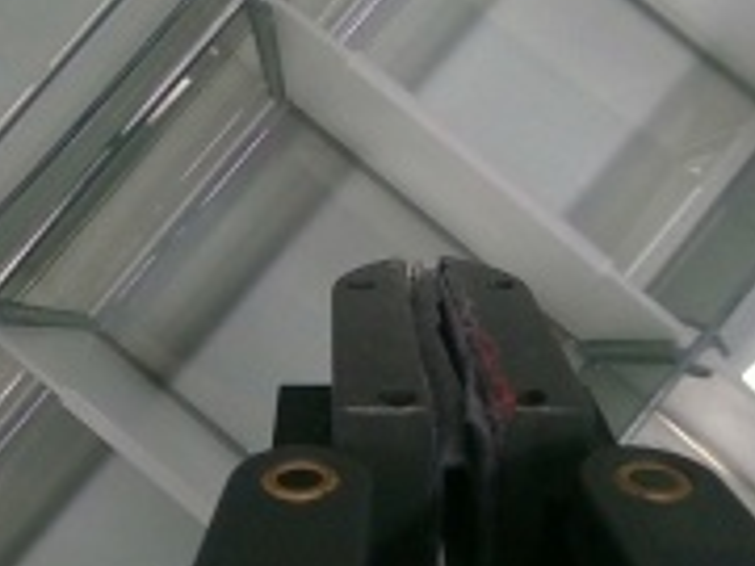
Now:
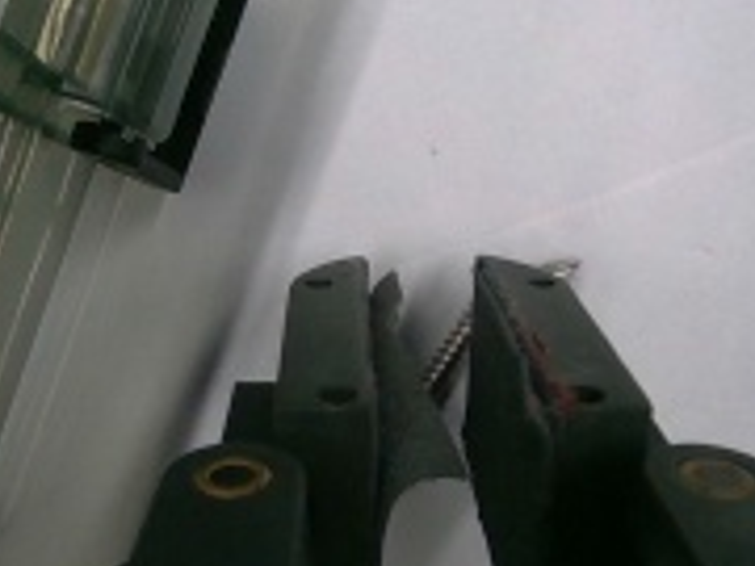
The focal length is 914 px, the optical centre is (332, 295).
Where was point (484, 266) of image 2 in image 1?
on the gripper
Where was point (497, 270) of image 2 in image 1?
on the gripper
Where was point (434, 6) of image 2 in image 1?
out of view
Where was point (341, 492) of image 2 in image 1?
on the gripper
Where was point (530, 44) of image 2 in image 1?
out of view
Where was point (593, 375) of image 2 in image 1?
on the gripper
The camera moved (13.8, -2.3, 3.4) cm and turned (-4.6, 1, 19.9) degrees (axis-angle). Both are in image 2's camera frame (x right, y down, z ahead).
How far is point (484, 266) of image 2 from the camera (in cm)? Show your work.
Match in image 1: it moves with the camera, so can't triangulate
Depth by eye ≈ 9.3 cm
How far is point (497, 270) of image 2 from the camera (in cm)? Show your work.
Match in image 1: it moves with the camera, so can't triangulate
Depth by eye ≈ 9.0 cm
